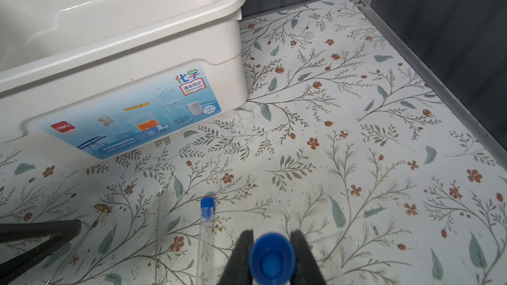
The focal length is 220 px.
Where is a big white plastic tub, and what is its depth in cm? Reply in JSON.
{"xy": [109, 40], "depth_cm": 18.8}
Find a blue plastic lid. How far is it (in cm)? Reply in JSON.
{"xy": [272, 253], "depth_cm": 7.2}
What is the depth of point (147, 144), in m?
0.334
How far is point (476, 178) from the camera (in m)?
0.263
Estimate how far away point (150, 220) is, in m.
0.274
